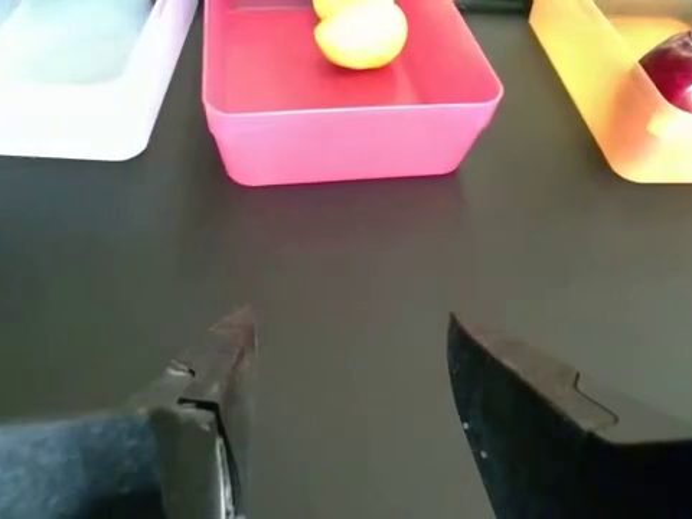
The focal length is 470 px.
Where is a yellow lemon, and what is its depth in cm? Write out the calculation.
Pixel: (361, 35)
Edge pixels: (315, 35), (407, 35)
Apparent size = 407 − 315 = 92 px
Real size ≈ 7.7 cm
Distance from the camera = focal length × real size ÷ apparent size = 470 × 7.7 ÷ 92 = 39.3 cm
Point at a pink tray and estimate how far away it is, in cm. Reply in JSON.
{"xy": [313, 121], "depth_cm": 28.4}
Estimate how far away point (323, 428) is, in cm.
23.6
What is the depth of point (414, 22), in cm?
42.7
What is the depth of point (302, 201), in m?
0.327
